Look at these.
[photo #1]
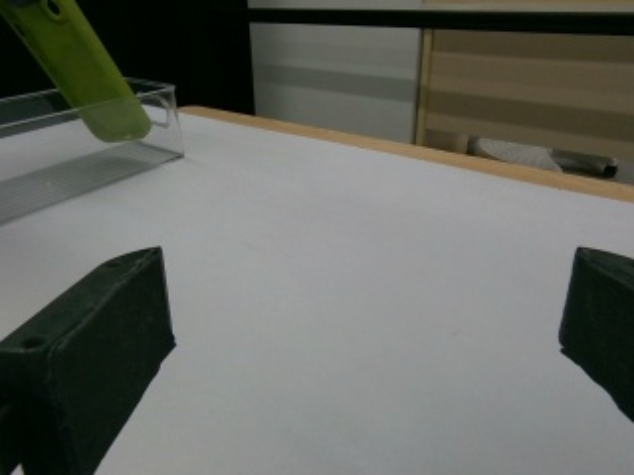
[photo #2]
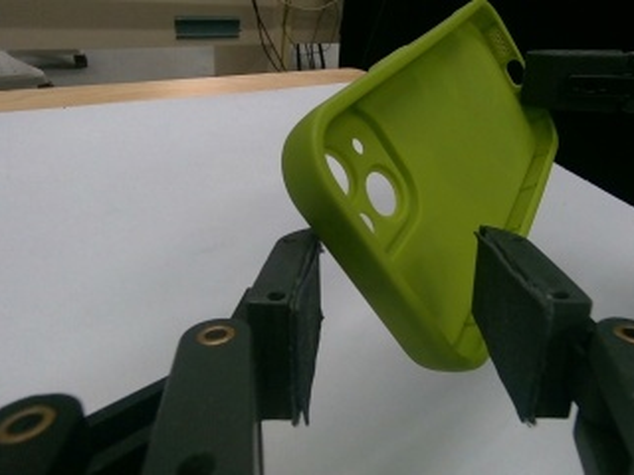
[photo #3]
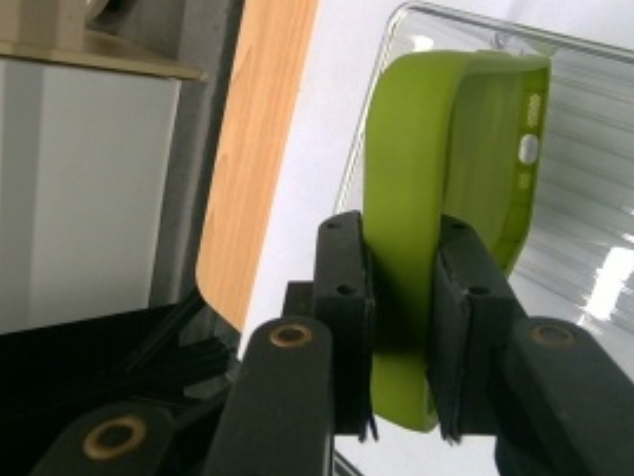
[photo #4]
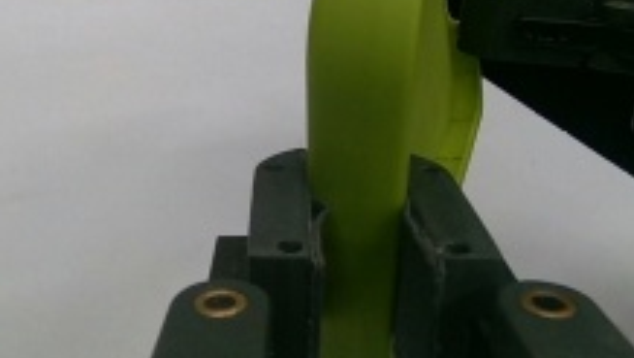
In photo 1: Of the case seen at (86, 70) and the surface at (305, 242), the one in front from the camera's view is the surface at (305, 242).
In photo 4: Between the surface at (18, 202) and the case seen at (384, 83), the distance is 0.213 m.
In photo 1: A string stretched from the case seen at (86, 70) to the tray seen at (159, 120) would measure 0.075 m.
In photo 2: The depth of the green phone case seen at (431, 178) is 0.162 m.
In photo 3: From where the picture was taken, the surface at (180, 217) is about 1.540 m away.
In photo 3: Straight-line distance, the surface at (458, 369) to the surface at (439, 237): 0.024 m.
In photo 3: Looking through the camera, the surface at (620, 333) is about 0.206 m away.
